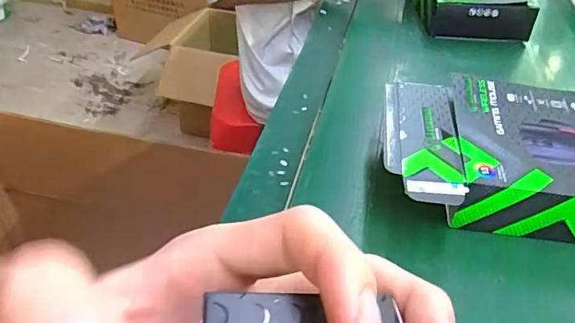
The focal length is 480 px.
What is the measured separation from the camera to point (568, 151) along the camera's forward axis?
409 mm

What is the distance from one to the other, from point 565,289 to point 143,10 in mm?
2083

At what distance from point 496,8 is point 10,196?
922mm

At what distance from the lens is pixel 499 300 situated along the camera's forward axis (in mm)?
350

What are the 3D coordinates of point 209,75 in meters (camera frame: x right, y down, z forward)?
(-0.310, -0.344, 1.995)

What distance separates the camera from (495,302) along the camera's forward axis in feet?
1.142

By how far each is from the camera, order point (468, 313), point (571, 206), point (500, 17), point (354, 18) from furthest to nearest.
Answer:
point (354, 18)
point (500, 17)
point (571, 206)
point (468, 313)

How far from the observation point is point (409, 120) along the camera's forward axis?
44.6 centimetres

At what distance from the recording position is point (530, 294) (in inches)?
13.97

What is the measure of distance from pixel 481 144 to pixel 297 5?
1.659ft

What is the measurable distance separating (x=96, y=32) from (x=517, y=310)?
7.542 ft

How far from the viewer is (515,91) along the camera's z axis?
464mm

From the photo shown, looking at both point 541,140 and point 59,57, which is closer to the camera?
point 541,140

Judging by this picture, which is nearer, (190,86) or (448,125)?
(448,125)

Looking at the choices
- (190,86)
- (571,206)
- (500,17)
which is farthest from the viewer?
(190,86)

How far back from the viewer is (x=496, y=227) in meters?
0.398

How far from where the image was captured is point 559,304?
13.70 inches

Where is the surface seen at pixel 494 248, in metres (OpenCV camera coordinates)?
(0.176, 0.074, 0.390)

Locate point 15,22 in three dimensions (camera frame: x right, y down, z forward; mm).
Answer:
(-1207, -616, 2301)

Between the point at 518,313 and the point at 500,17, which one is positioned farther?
the point at 500,17

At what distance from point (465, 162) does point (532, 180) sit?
2.17 inches

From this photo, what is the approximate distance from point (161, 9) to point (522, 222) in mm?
1961

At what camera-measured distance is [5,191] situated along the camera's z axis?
95.7 cm
